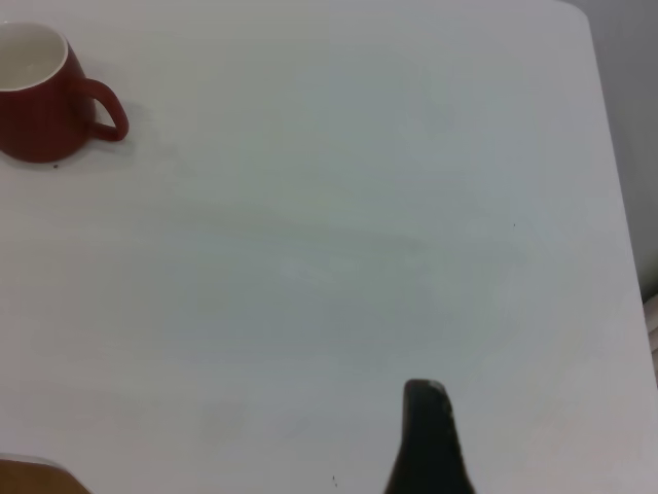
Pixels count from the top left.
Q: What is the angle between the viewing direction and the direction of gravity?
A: 30 degrees
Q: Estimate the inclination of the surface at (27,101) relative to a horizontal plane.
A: 85 degrees
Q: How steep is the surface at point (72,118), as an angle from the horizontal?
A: 84 degrees
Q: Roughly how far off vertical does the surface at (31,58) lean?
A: 20 degrees
